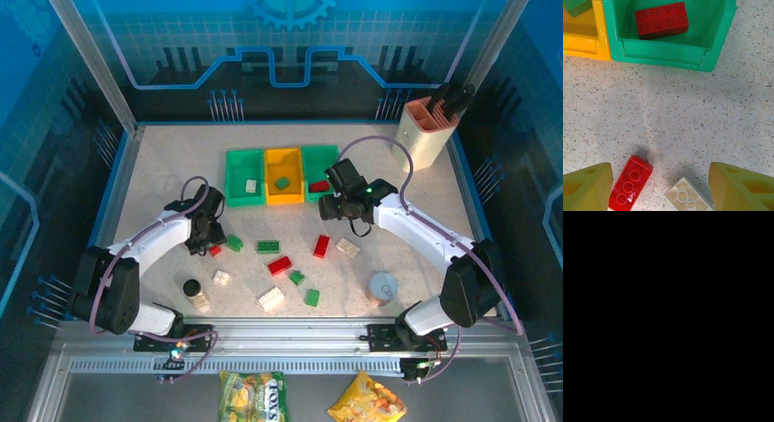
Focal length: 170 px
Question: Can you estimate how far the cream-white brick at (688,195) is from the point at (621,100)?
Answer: 14.5 centimeters

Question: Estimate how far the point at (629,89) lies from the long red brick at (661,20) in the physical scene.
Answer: 9.6 centimeters

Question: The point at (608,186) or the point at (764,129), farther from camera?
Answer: the point at (764,129)

